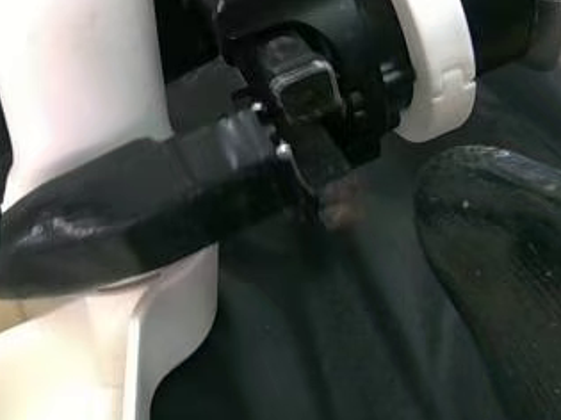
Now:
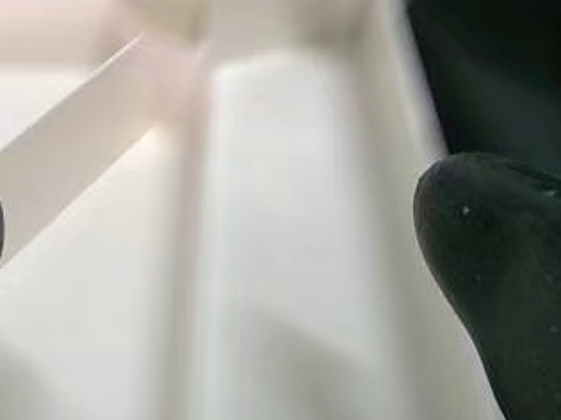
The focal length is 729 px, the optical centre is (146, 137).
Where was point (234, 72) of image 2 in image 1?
out of view
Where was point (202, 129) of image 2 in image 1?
out of view
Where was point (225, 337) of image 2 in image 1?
out of view
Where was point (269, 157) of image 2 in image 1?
out of view
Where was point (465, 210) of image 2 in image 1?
on the gripper
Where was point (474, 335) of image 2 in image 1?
on the gripper
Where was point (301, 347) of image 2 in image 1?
out of view
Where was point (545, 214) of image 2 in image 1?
on the gripper
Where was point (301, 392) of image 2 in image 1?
out of view
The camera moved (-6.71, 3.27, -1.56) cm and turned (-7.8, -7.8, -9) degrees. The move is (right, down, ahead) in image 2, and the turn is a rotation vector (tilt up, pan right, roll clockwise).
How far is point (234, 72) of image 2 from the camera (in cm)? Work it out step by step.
Match in image 1: out of view, so can't triangulate
Estimated depth ≈ 21.2 cm
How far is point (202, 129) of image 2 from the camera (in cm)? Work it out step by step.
Match in image 1: out of view, so can't triangulate
Estimated depth ≈ 19.5 cm
